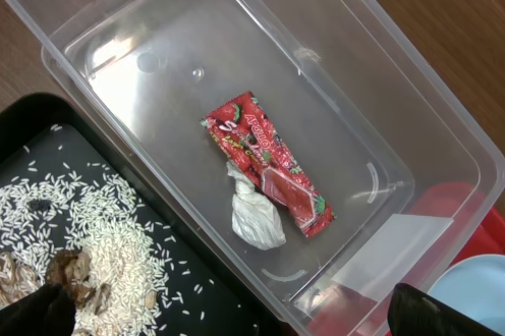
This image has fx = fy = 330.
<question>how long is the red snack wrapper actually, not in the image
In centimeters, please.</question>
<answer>Approximately 13.5 centimetres</answer>
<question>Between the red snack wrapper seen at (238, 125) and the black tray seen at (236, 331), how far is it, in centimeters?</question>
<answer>Approximately 17.3 centimetres</answer>
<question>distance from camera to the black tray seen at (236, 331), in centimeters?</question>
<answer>Approximately 27.6 centimetres</answer>
